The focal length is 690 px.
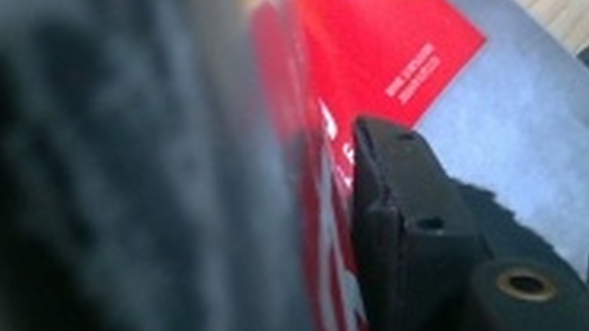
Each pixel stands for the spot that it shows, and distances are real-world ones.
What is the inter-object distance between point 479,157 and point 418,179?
0.101m

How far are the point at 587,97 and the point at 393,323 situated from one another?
0.438 ft

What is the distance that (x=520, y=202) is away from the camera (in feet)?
0.595

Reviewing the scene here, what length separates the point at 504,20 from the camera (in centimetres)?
18.6

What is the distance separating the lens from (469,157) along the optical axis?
181 mm

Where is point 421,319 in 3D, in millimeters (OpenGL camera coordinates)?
(14, -17, -77)

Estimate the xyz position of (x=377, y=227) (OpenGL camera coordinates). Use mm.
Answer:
(10, -8, -86)

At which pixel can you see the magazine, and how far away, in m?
[536,103], 0.187 m

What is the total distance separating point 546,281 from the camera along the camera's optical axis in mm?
70

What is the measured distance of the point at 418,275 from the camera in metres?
0.075

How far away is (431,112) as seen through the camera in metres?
0.181

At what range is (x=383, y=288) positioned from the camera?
0.082 metres

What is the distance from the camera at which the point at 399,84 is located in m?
0.179
